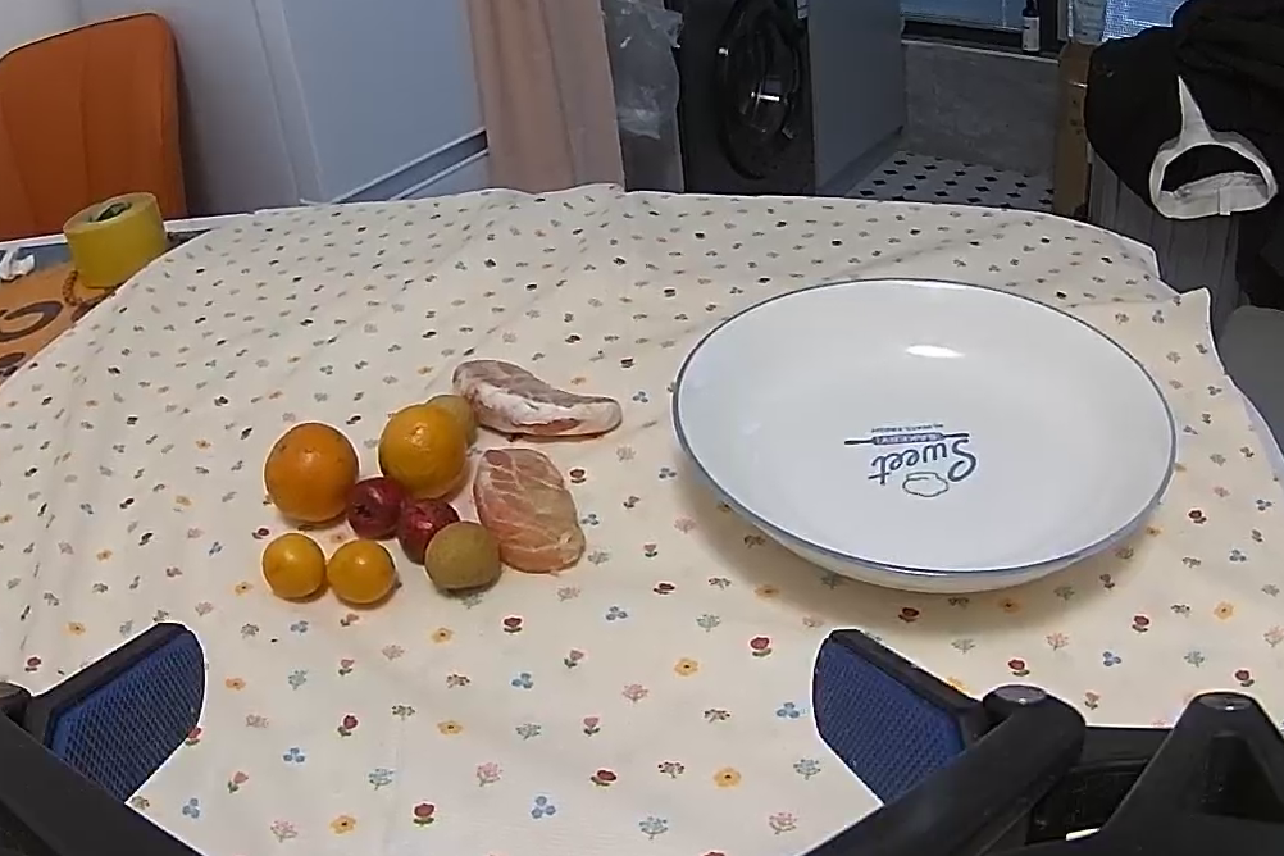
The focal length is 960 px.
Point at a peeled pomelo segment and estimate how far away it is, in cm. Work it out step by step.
Pixel: (508, 395)
Opposite edges: (453, 380), (606, 431)
Apparent size = √((606 - 453)² + (431 - 380)²) = 161 px
Physical size ≈ 7.6 cm
Distance from the camera = focal length × physical size / apparent size = 960 × 7.6 / 161 = 45.3 cm
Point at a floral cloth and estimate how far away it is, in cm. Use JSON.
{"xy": [606, 724], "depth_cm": 29.3}
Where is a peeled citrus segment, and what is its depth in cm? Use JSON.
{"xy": [522, 492], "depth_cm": 37.3}
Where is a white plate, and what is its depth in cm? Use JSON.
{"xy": [920, 435], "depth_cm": 38.2}
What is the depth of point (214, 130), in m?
1.263
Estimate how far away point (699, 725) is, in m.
0.285
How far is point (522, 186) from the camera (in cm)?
144.9
